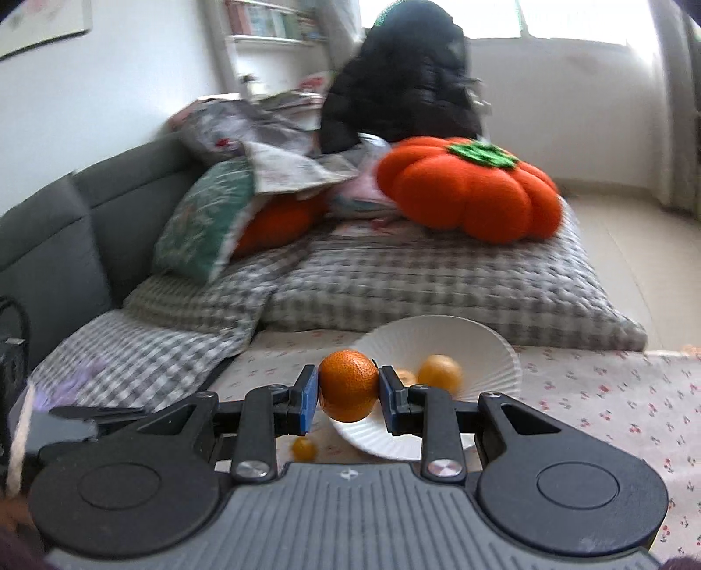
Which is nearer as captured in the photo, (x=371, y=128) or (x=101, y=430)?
(x=101, y=430)

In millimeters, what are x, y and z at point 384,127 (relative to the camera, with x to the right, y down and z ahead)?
(131, -621, 1068)

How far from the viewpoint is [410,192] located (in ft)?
1.610

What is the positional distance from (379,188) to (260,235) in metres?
0.279

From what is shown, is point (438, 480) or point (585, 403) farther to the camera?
point (585, 403)

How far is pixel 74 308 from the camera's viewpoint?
2.067 ft

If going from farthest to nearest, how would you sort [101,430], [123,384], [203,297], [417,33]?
[417,33]
[203,297]
[123,384]
[101,430]

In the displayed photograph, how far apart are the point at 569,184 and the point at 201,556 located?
2474mm

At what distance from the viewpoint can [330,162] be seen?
85.3cm

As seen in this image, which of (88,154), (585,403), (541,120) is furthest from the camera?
(541,120)

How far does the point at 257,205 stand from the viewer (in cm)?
65.5

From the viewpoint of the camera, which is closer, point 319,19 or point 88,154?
point 88,154

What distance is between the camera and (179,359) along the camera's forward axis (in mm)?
460

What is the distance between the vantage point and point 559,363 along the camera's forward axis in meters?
0.334

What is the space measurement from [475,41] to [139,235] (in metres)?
2.225

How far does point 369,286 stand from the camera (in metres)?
0.485

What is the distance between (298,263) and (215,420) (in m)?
0.610

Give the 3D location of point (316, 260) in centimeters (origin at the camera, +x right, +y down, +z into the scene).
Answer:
(-5.9, -6.9, 60.0)

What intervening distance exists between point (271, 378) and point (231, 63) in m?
1.556

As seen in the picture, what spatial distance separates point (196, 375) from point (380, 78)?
1196 millimetres

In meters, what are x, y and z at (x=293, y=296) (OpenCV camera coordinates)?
(-0.090, -0.003, 0.529)

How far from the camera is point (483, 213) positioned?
1.476 feet

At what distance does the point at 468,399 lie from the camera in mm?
322
